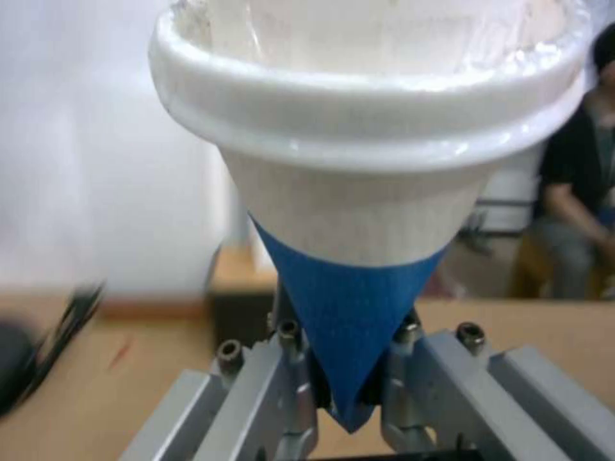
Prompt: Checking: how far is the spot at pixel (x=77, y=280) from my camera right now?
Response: 0.424 m

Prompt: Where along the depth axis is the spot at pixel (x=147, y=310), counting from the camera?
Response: 0.485 m

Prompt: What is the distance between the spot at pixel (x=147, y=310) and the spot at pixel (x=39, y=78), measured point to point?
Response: 0.264 m

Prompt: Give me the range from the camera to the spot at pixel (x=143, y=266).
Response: 0.425 m

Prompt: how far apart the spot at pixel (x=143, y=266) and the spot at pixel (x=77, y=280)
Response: 0.092 m

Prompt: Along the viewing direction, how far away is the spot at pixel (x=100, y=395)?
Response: 0.360 m

